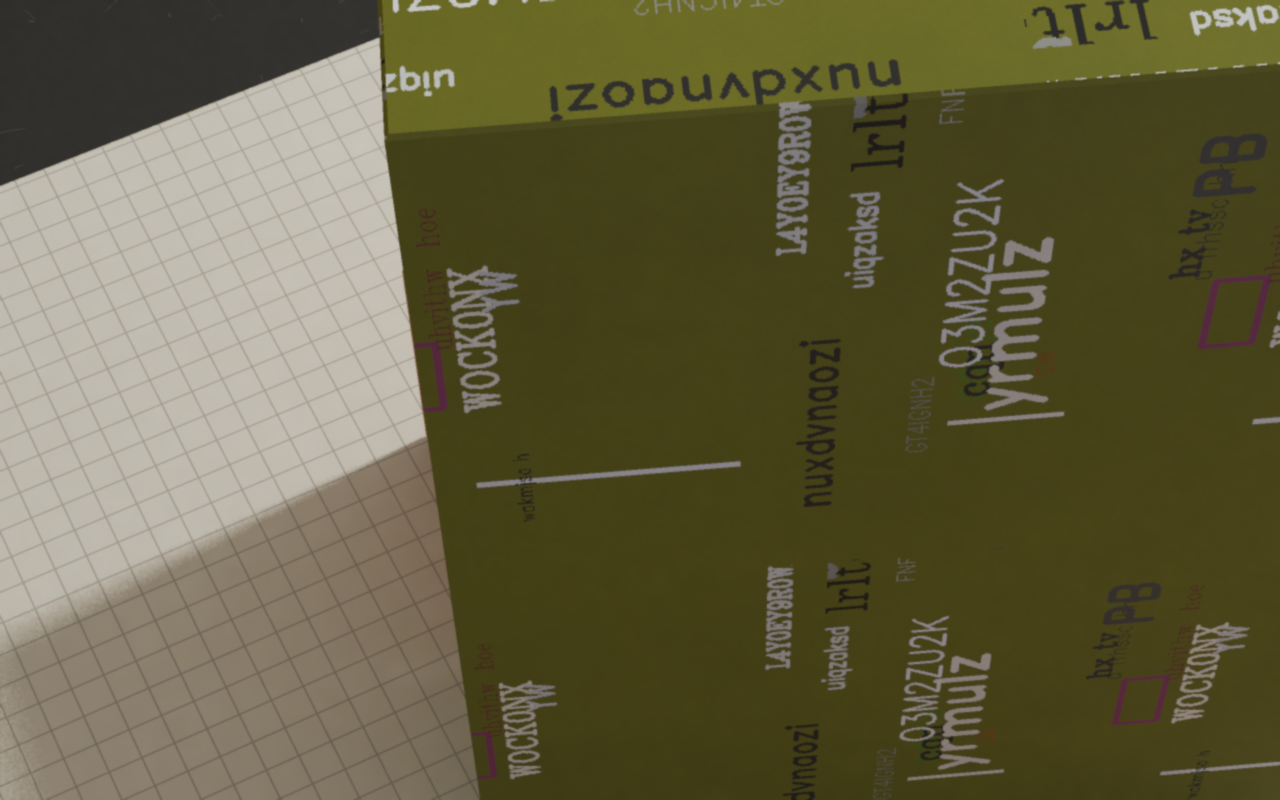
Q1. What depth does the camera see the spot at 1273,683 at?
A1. 66.3 centimetres

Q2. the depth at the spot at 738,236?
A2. 51.3 centimetres

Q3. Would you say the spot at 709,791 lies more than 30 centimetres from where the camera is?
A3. Yep

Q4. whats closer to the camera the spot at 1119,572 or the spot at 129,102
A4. The spot at 1119,572

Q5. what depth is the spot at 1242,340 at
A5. 55.1 centimetres

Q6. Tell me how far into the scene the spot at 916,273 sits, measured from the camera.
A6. 52.6 centimetres

